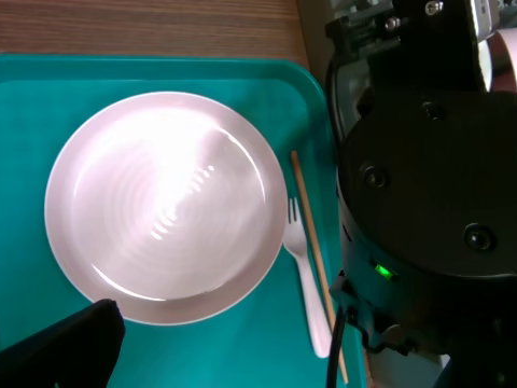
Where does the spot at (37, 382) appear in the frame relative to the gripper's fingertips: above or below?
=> Below
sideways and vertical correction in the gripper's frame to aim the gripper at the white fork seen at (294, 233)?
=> Right 5 mm; down 107 mm
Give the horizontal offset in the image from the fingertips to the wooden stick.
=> Right 5 mm
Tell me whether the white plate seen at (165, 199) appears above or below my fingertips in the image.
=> Above
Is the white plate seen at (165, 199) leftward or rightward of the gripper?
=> Left
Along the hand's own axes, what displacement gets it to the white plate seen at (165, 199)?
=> Left 103 mm; down 60 mm; forward 189 mm
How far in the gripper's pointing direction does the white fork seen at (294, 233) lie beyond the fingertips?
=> Roughly 212 mm
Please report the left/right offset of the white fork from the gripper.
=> Right 5 mm
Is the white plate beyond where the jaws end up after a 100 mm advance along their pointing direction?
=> Yep
